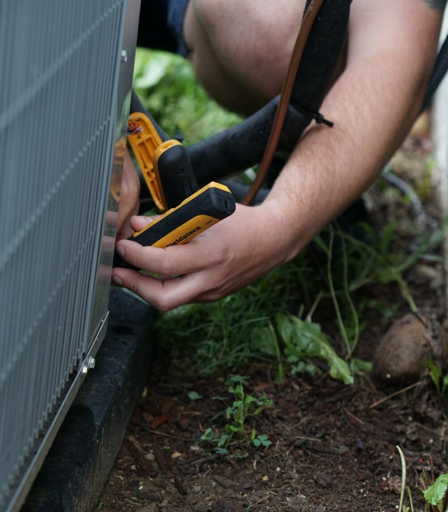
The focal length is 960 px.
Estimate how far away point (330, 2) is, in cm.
91.8
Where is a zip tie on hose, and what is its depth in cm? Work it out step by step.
Pixel: (314, 116)
Opposite edges: (291, 105), (333, 125)
Apparent size = sqrt((333 - 291)**2 + (125 - 105)**2) = 47 px
Physical size ~ 4.8 cm
Depth = focal length * physical size / apparent size = 960 * 4.8 / 47 = 98.0 cm
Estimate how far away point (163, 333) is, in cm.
107.5
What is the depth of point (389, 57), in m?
1.020
